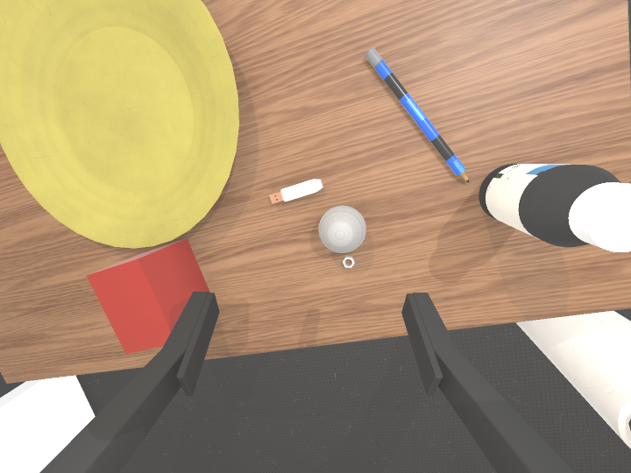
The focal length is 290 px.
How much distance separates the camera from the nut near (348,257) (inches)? roughly 10.5 inches
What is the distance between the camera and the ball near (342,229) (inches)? roughly 8.9 inches
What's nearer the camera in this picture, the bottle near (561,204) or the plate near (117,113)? the bottle
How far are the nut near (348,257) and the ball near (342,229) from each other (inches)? roughly 1.9 inches
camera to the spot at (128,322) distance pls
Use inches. roughly 9.9 inches
